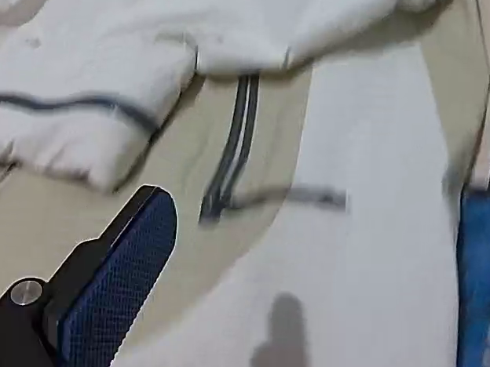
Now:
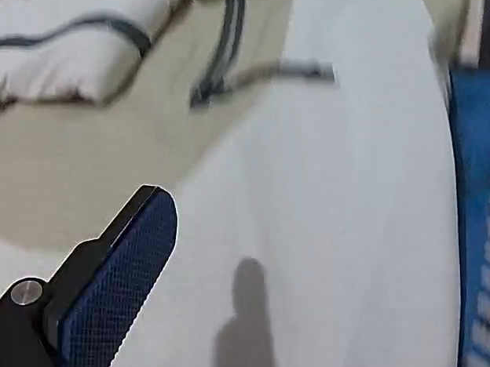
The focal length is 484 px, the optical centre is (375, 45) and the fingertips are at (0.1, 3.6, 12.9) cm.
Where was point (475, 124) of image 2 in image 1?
[481, 253]
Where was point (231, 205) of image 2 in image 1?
[239, 330]
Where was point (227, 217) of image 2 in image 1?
[235, 341]
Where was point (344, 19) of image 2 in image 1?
[358, 133]
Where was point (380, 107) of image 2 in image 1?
[391, 241]
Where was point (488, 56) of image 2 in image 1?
out of view
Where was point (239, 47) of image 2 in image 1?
[249, 149]
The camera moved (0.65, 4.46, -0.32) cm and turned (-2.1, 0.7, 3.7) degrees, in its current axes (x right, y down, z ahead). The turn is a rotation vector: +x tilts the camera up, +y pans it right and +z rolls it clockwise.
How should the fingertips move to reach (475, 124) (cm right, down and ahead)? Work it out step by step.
Same point in image 1: (481, 253)
Lens distortion: too large to triangulate
Depth ~ 19.1 cm
Right of the camera = (x - centre x) * depth / focal length = (475 - 375) * 19.1 / 484 = 3.9 cm
Down from the camera = (y - centre y) * depth / focal length = (124 - 45) * 19.1 / 484 = 3.1 cm
Offset = (right, down, depth) - fingertips = (3.9, 3.1, 19.1) - (0.1, 3.6, 12.9) = (3.8, -0.5, 6.2) cm
If I closed now, would that point be between the fingertips? no
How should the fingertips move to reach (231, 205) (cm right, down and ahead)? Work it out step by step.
Same point in image 1: (239, 330)
Lens distortion: too large to triangulate
Depth ~ 15.5 cm
Right of the camera ~ -5.0 cm
Down from the camera ~ 5.5 cm
Offset = (right, down, depth) - fingertips = (-5.0, 5.5, 15.5) - (0.1, 3.6, 12.9) = (-5.1, 1.9, 2.6) cm
If I closed now, would that point be between the fingertips? no
